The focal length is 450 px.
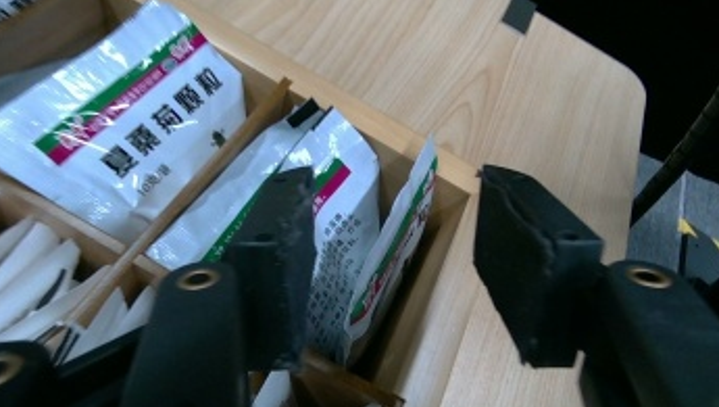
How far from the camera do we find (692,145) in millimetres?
231

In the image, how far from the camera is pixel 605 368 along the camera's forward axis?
0.070 m

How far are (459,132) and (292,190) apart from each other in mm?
190

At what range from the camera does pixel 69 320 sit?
93 mm

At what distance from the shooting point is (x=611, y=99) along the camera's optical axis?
32.6 cm

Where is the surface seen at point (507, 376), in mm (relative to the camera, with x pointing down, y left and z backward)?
(76, -65, -195)

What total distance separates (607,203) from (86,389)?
28.0cm

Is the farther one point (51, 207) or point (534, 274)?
point (51, 207)

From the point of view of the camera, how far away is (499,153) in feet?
0.870

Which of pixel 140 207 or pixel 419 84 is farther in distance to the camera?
pixel 419 84

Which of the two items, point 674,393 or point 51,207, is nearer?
point 674,393

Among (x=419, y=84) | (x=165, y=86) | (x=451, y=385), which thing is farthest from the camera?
(x=419, y=84)

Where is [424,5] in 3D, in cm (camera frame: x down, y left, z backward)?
(-13.8, -4.5, -31.8)

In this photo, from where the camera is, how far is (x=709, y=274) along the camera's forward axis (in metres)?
1.142

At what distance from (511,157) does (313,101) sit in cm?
16.5

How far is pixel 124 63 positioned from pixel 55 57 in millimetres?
37

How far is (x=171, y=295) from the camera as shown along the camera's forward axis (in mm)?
69

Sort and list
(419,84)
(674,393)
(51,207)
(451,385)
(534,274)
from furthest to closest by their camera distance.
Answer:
(419,84) > (451,385) > (51,207) > (534,274) > (674,393)

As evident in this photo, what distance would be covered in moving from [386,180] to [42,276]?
96 mm

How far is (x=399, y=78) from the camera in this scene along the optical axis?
27.4 centimetres

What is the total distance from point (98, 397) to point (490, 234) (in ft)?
0.246

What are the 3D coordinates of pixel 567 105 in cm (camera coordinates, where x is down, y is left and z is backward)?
(-6.7, -14.2, -30.7)

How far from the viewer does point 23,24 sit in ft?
0.426
